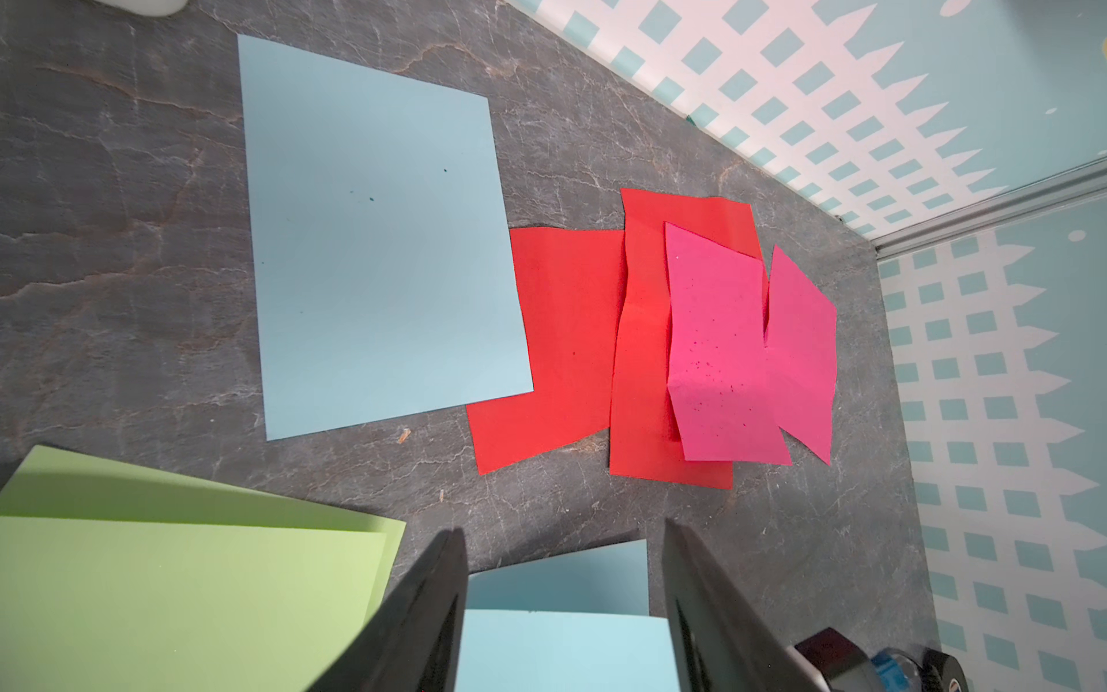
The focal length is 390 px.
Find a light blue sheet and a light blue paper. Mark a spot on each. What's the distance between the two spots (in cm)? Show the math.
Light blue sheet: pixel (536, 652), depth ≈ 22.7 cm
Light blue paper: pixel (390, 318), depth ≈ 22.8 cm
Gap in the image plane ≈ 20.3 cm
Depth gap = 22.8 - 22.7 = 0.1 cm
Distance = √(gap in the image plane² + depth gap²) = √(20.3² + 0.1²) = 20.3 cm
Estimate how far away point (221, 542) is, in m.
0.162
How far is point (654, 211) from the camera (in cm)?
37.1
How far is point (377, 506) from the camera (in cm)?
20.7
